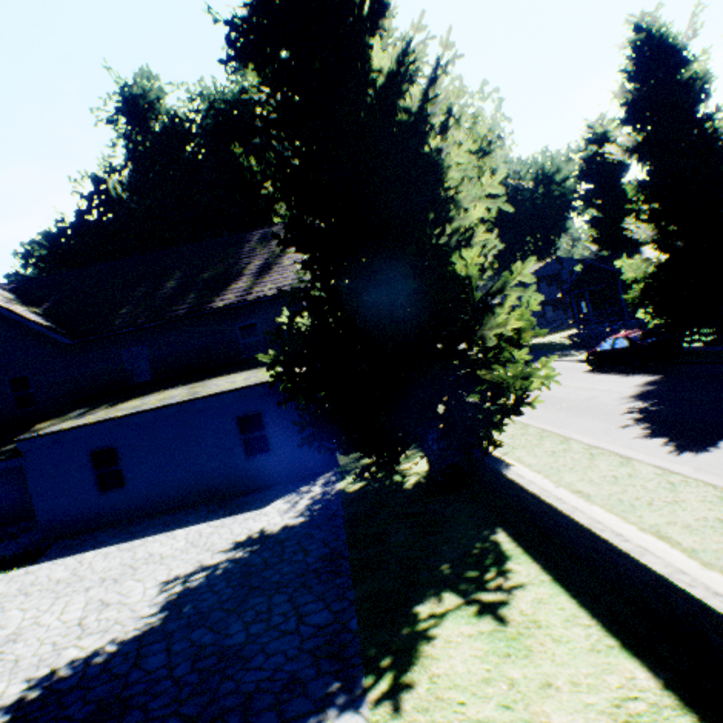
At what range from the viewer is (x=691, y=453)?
10744 millimetres

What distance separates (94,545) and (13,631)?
15.8 feet

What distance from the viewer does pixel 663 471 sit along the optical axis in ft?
32.0

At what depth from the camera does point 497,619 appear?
6345 millimetres

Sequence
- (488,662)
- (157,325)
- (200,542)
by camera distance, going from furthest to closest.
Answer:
(157,325)
(200,542)
(488,662)

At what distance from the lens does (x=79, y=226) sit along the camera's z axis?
112ft

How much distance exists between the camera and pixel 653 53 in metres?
22.6

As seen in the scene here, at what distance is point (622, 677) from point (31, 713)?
7427 millimetres

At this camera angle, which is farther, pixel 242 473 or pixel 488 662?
pixel 242 473

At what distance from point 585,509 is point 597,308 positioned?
51.0m

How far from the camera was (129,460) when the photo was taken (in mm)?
16304

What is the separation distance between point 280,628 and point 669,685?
195 inches

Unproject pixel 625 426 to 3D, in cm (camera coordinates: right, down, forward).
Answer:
(733, 183, 1389)

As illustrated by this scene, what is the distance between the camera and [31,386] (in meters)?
20.8

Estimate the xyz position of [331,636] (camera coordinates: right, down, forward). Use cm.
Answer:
(-43, 382, 678)

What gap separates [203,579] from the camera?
977cm

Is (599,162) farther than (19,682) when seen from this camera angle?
Yes

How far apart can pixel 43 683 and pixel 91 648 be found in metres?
0.82

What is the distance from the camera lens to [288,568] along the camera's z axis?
30.8 feet

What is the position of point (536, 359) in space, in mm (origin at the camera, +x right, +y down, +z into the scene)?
(13065, -146, 37364)

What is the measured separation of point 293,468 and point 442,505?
7.15 m

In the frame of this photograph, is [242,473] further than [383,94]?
Yes

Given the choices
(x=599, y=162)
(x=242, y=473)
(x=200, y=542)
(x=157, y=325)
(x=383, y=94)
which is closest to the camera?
(x=383, y=94)
